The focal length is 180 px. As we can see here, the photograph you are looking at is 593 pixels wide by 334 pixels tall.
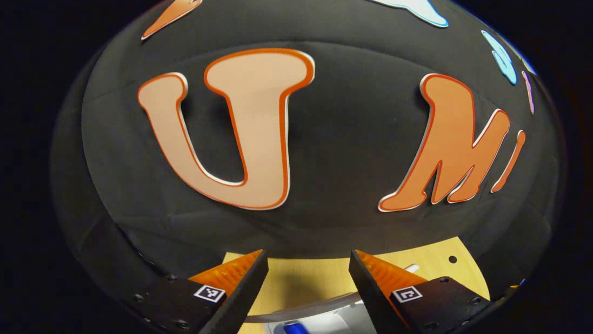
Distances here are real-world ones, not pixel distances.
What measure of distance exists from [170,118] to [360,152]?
312mm

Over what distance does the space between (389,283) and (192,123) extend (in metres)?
0.314

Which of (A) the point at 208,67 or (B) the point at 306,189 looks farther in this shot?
(B) the point at 306,189

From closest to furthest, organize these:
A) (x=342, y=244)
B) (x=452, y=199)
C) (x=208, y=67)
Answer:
(x=208, y=67)
(x=452, y=199)
(x=342, y=244)

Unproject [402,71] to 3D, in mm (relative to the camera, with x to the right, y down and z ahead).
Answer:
(140, -152, 169)

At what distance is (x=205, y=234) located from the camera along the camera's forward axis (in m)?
0.415

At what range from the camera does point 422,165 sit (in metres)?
0.245

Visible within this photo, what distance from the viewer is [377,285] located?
0.073m

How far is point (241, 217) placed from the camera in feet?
1.172

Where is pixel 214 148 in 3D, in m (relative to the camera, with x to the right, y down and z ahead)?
(-0.131, -0.035, 0.256)

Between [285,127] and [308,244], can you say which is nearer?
[285,127]

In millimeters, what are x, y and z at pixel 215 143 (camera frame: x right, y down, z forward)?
(-128, -43, 251)

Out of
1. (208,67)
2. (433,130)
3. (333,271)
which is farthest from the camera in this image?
(333,271)

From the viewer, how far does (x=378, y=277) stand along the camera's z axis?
81mm

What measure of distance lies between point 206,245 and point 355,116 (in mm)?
596

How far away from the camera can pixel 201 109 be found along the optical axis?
0.714 ft

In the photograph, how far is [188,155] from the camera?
0.865ft

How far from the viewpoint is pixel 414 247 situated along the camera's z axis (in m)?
0.524

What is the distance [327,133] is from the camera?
0.228 metres

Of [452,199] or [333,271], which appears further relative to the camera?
[333,271]

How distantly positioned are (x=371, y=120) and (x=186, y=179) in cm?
34.7

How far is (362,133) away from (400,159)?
8.6 cm

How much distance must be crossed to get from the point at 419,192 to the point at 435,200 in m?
0.083
